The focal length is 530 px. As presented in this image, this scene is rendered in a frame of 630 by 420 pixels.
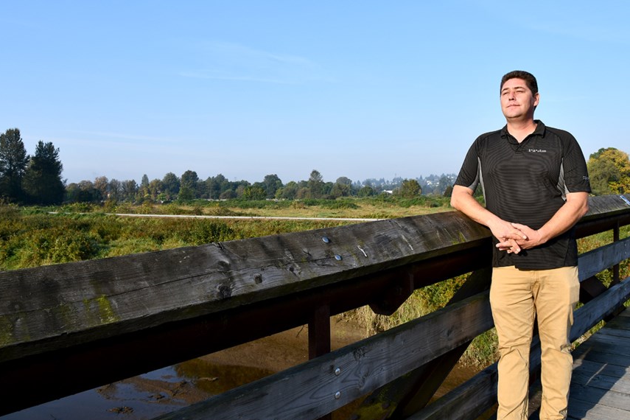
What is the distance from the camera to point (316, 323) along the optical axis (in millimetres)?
1796

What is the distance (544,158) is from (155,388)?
29.5 ft

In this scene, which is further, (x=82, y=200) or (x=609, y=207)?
(x=82, y=200)

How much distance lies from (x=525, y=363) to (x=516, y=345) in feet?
0.33

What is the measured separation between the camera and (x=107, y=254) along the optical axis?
64.0ft

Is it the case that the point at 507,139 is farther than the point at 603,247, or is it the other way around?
the point at 603,247

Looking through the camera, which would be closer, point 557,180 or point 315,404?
point 315,404

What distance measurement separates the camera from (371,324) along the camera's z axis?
11.2 metres

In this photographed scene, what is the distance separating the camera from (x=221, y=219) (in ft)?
92.4

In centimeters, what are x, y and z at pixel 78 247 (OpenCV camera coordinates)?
(-827, 130, 1887)

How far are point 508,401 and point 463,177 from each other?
109cm

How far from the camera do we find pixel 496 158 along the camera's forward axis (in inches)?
100

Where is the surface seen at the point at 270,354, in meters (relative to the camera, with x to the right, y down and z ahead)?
(-0.93, 2.99, 11.13)

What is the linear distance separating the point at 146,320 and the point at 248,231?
2061 cm

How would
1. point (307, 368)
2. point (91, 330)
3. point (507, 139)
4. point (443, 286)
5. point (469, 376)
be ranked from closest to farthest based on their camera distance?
point (91, 330)
point (307, 368)
point (507, 139)
point (469, 376)
point (443, 286)

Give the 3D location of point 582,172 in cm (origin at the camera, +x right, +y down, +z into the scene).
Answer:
(123, -17, 243)

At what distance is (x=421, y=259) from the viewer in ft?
7.02

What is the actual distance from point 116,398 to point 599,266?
8.28 m

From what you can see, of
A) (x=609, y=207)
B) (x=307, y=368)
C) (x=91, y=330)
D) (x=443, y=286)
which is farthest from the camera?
(x=443, y=286)

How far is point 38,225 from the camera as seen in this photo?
26.1 metres

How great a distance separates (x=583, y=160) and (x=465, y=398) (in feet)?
4.09

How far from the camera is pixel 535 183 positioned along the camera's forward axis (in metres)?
2.46

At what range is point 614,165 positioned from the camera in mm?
67811
